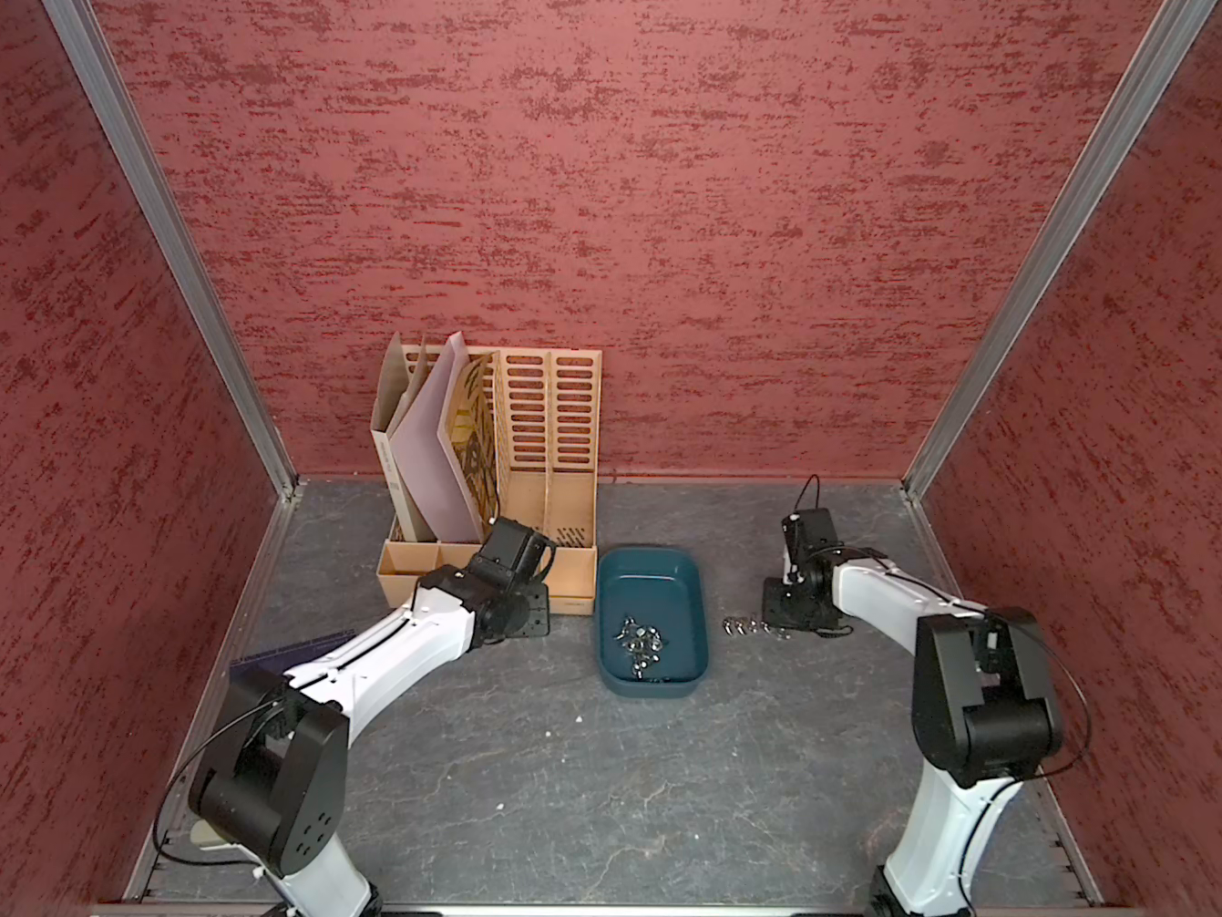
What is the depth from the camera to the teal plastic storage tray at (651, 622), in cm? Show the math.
Edges: (651, 547), (651, 697)
True size ~ 23.5 cm
Apparent size = 697 - 547 = 150 px
Focal length ~ 660 px
Depth = focal length * true size / apparent size = 660 * 23.5 / 150 = 103.4 cm
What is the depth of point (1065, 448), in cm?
90.7
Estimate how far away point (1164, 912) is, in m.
0.756
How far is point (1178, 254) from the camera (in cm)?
73.7
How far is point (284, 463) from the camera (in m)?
1.223
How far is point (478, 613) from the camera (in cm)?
63.0
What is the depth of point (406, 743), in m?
0.913
